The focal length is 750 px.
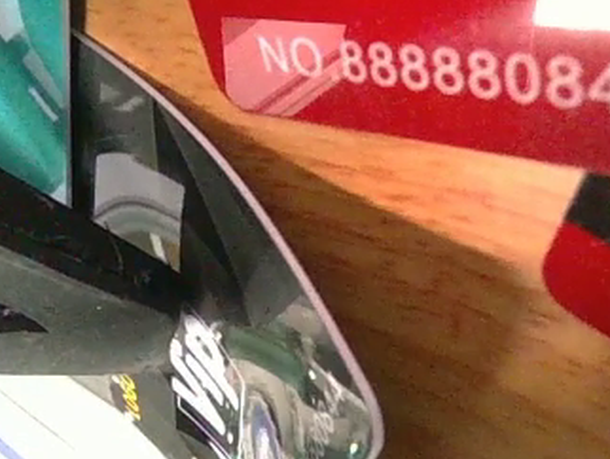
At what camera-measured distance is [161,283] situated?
82mm

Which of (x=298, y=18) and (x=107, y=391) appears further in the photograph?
(x=107, y=391)

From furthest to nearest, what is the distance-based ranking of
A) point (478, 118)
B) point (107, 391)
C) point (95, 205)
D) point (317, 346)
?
1. point (107, 391)
2. point (95, 205)
3. point (317, 346)
4. point (478, 118)

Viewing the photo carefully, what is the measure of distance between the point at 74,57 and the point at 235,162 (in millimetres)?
21

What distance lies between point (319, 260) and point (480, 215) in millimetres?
19

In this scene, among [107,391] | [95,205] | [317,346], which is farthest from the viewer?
[107,391]

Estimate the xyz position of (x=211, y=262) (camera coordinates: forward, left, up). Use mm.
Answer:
(76, 10, -3)

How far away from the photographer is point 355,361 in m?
0.066

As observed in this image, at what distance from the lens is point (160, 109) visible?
0.068m

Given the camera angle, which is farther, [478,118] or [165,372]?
[165,372]

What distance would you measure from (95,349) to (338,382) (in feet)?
0.119

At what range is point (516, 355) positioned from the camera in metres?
0.055

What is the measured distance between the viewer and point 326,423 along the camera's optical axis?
72 mm

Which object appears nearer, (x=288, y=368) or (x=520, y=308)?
(x=520, y=308)

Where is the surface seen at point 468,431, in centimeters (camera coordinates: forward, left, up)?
(6.5, -1.4, -1.8)

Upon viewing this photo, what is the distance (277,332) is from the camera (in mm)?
73

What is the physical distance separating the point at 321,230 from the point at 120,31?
0.025m

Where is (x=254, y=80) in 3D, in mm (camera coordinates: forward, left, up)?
(58, 4, 11)

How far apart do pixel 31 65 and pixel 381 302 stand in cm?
4.4

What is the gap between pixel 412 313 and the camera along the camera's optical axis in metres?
0.061

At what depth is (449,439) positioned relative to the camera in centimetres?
6.8

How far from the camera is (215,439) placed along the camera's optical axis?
101 mm
